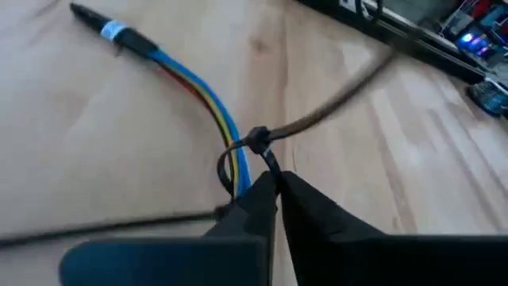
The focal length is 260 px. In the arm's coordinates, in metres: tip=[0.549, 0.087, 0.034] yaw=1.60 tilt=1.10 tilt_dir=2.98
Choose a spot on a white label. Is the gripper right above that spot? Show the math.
White label: pixel (115, 26)
Spot straight below the gripper: (244, 224)
Error right in the picture: about -0.105 m
Error up in the picture: about 0.124 m
Picture right, in the arm's axes = (cos(yaw), sin(yaw)) = (cos(1.60), sin(1.60)) = (-0.029, 1.000)
Picture up, in the arm's axes = (-sin(yaw), cos(yaw)) = (-1.000, -0.029)
Move = error right * picture right + error up * picture up = -0.105 * (-0.029, 1.000) + 0.124 * (-1.000, -0.029) = (-0.121, -0.109) m
Goal = tip + move = (0.549, 0.087) + (-0.121, -0.109) = (0.428, -0.022) m
Length of the move = sqrt((-0.121)^2 + (-0.109)^2) = 0.163 m
Lined up (within 0.02 m)? 0.163 >= 0.02, so no
